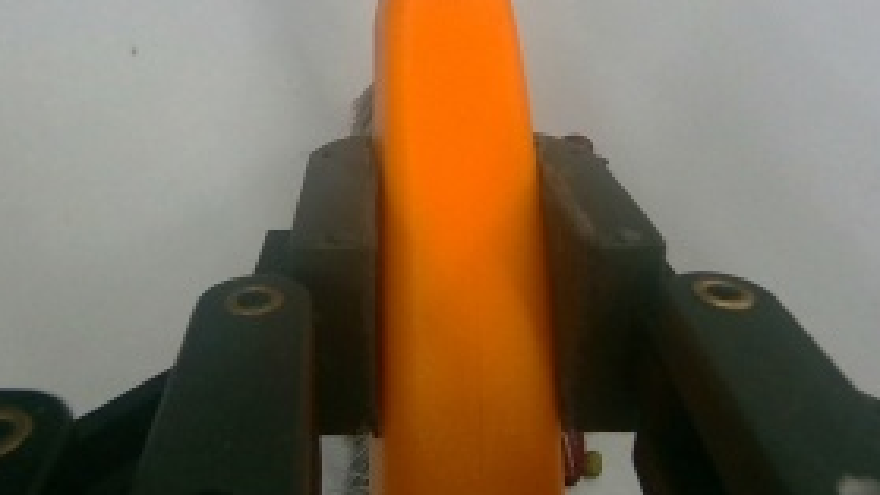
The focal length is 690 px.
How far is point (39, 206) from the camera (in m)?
0.177
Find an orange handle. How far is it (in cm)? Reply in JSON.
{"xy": [468, 493], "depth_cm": 7.9}
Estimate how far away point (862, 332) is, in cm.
16.8
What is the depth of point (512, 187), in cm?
9.0
